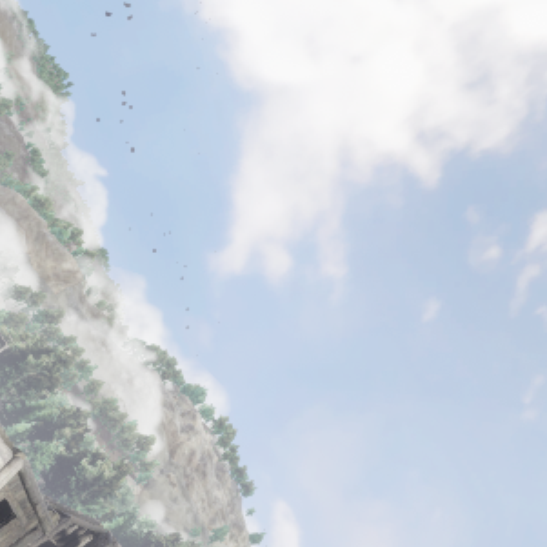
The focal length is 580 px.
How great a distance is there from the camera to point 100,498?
75301 mm

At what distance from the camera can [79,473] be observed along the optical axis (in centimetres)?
7336

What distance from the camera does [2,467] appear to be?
16.5 metres

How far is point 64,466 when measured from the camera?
76196mm

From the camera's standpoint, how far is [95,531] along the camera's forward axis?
118 ft

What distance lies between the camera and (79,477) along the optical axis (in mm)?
73385

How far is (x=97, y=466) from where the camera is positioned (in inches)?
3044
